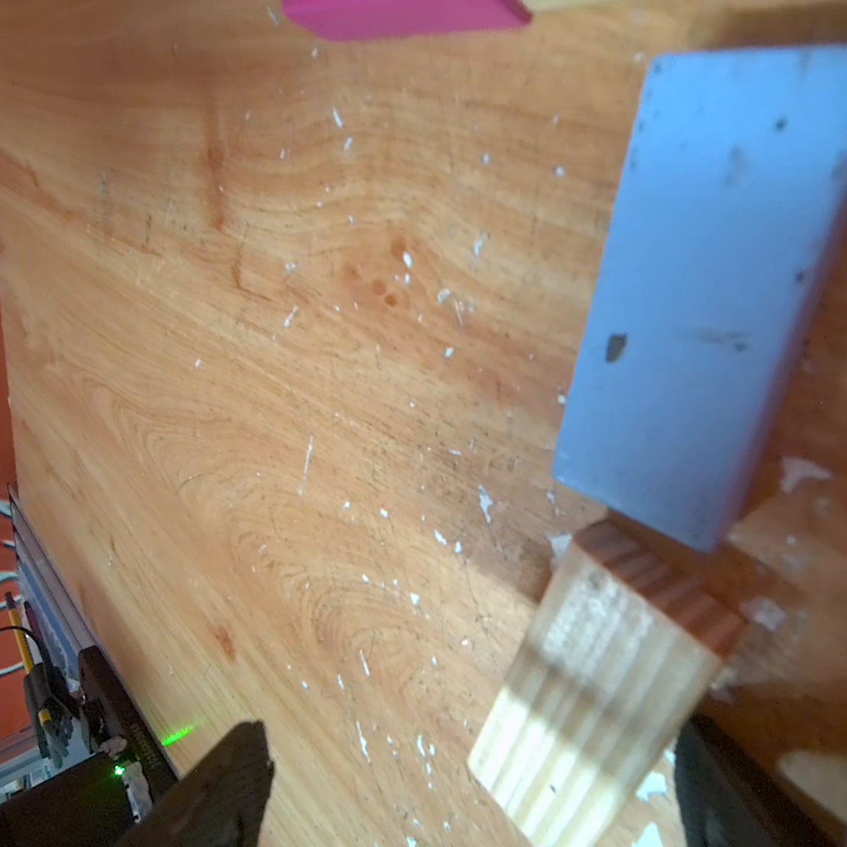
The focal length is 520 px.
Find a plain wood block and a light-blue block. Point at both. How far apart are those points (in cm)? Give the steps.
Plain wood block: at (627, 645), depth ≈ 8.4 cm
Light-blue block: at (756, 124), depth ≈ 6.6 cm
Gap across the image ≈ 6.9 cm
Depth gap = 8.4 - 6.6 = 1.8 cm
Straight-line distance = sqrt(gap across the image^2 + depth gap^2) = sqrt(6.9^2 + 1.8^2) = 7.1 cm
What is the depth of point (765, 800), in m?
0.073
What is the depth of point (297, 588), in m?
0.180
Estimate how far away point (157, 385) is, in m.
0.229
